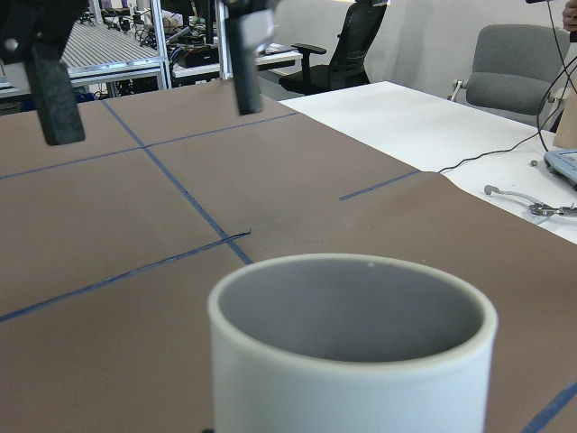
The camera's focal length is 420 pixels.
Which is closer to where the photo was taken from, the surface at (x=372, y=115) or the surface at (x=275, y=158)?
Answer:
The surface at (x=275, y=158).
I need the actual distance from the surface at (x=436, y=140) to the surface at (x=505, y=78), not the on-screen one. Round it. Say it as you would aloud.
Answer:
Four feet.
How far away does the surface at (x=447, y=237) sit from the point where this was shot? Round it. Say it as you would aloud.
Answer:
Two feet.
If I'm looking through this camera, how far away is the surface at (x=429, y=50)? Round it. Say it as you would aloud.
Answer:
Nine feet.
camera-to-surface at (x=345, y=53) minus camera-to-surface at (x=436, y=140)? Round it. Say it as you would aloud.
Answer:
Four feet.
